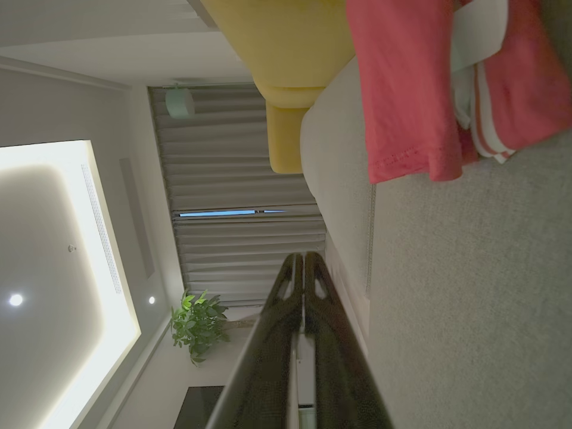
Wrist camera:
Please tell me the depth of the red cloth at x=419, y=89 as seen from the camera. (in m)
About 0.152 meters from the camera.
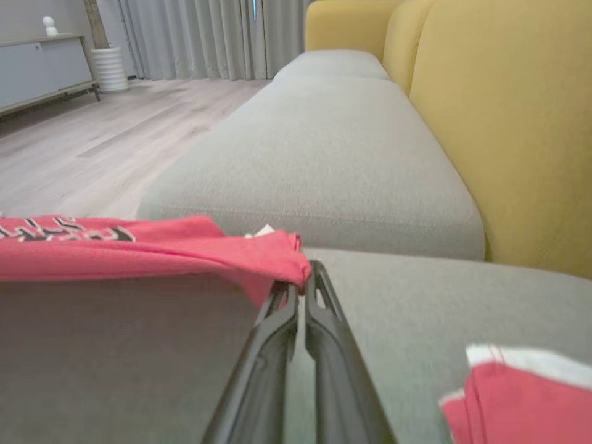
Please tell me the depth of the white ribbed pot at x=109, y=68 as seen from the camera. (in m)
About 2.810 meters from the camera.
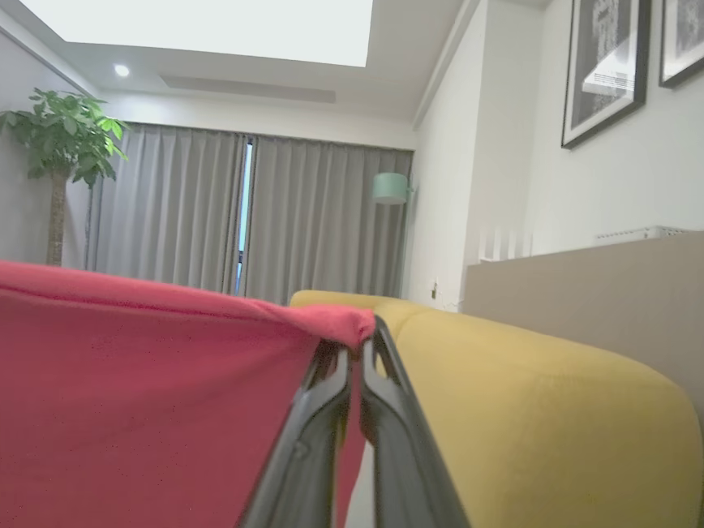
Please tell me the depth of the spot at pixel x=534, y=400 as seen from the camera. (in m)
About 0.534 meters from the camera.
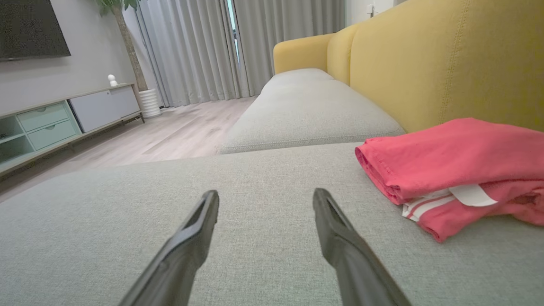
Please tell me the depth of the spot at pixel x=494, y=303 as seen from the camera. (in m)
About 0.161 meters from the camera.
